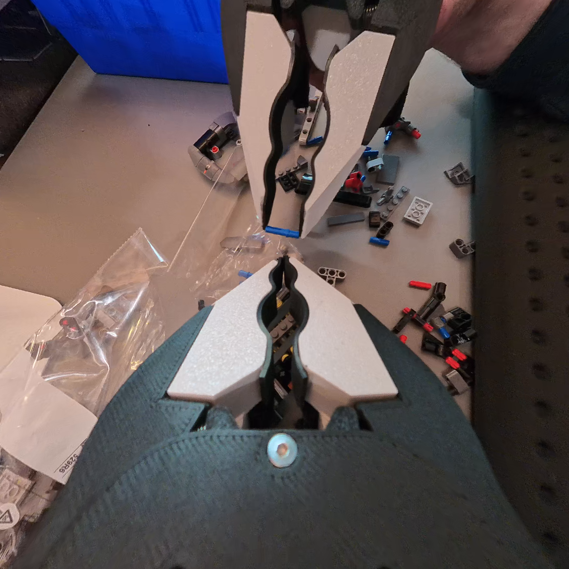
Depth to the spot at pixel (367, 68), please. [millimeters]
107 mm.

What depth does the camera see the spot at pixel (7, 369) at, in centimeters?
16.1 cm.

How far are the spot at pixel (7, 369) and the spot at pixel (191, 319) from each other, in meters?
0.174 m.

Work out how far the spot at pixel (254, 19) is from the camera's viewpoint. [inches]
4.4 in.

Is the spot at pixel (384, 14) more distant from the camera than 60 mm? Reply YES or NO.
YES.

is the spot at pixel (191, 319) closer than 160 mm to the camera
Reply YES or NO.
YES.

